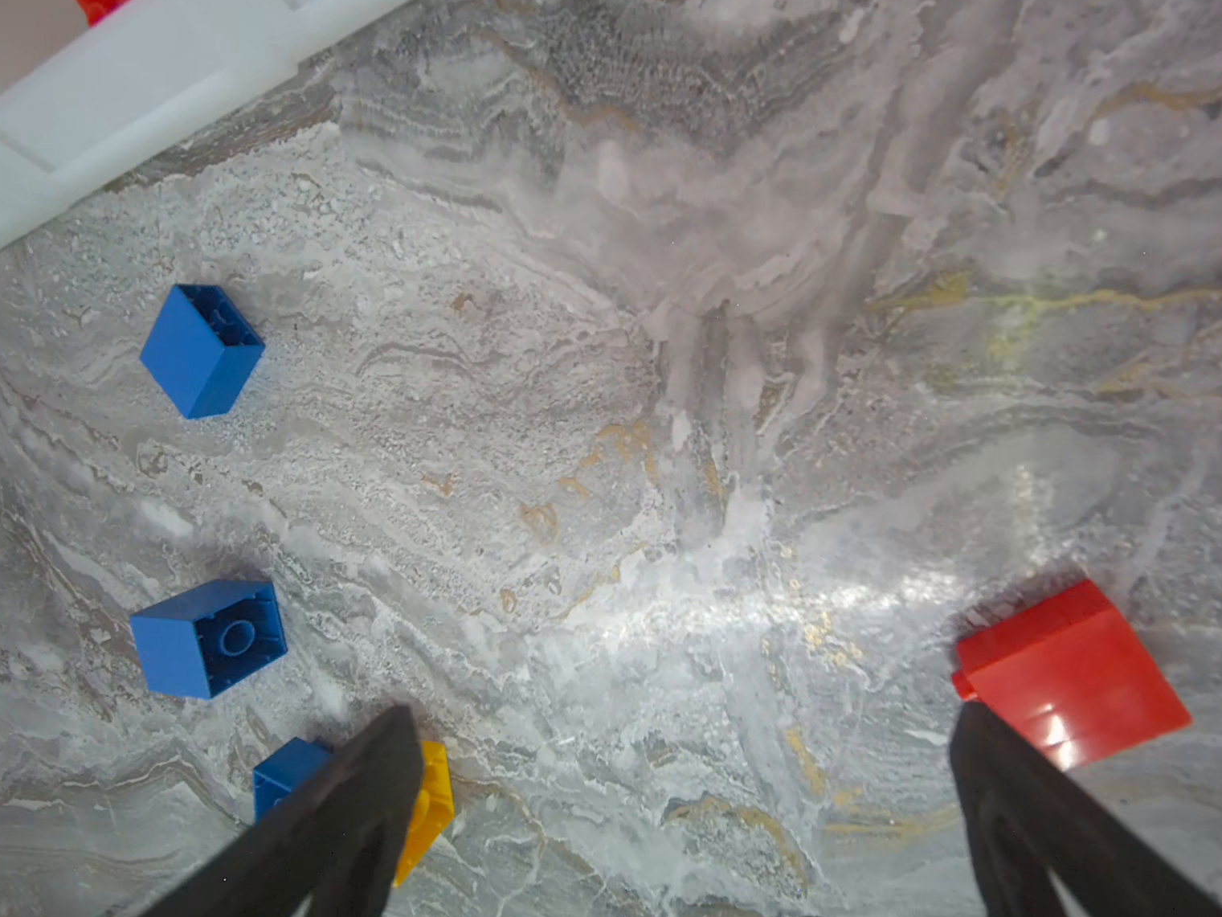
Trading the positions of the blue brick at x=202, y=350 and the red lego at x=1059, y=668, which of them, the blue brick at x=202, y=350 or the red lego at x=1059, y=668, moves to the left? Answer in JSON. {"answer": "the red lego"}
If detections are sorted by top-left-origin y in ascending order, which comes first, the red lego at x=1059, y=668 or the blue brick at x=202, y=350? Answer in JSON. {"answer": "the blue brick"}
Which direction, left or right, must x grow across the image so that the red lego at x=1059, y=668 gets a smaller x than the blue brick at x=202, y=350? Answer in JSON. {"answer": "left"}
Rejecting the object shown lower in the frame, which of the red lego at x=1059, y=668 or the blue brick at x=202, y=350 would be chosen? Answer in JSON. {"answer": "the blue brick"}
